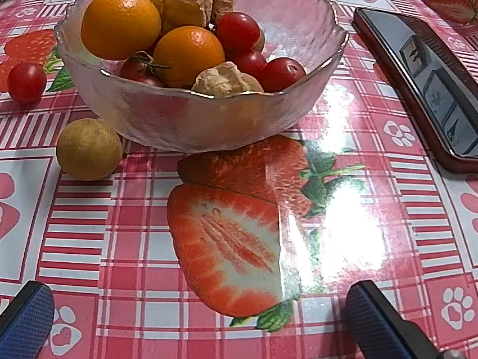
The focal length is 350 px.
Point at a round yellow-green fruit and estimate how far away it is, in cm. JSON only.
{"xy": [89, 149], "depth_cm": 12.2}
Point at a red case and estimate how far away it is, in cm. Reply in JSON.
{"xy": [461, 165], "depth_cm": 13.7}
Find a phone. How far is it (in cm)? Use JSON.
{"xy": [464, 131], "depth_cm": 14.6}
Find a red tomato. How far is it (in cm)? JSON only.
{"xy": [27, 78], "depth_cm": 15.8}
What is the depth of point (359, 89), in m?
0.175
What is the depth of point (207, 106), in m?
0.105
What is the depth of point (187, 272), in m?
0.116
